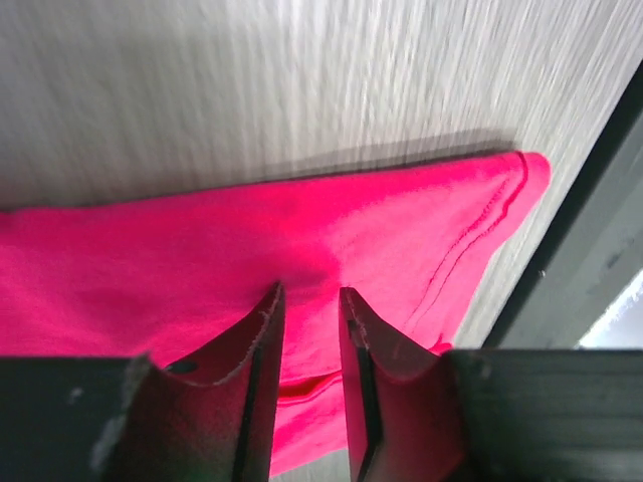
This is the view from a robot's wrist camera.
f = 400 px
Horizontal alignment with the cloth seen at 153,275 requires moving which way, left or right? left
